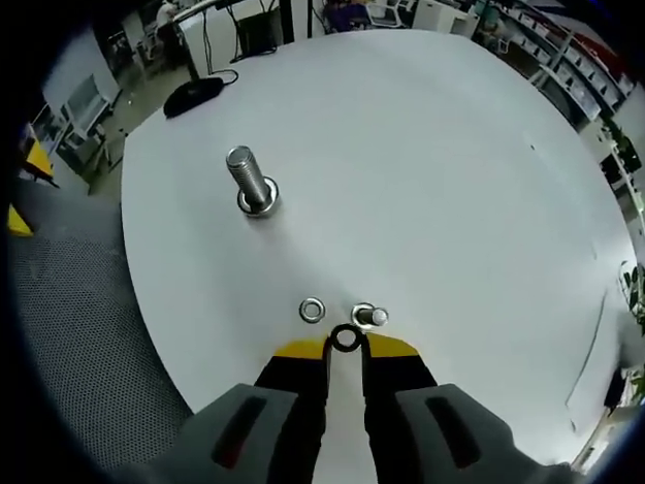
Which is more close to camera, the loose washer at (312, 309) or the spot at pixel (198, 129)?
Closer: the loose washer at (312, 309)

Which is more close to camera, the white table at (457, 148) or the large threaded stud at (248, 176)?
Closer: the large threaded stud

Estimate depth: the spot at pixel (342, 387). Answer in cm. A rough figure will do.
14cm or so.

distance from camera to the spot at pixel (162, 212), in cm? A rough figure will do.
Close to 19cm.

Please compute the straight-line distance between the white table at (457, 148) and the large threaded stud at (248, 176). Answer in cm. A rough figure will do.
About 23cm, straight-line.

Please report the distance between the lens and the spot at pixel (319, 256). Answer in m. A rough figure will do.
Estimated at 0.17m.

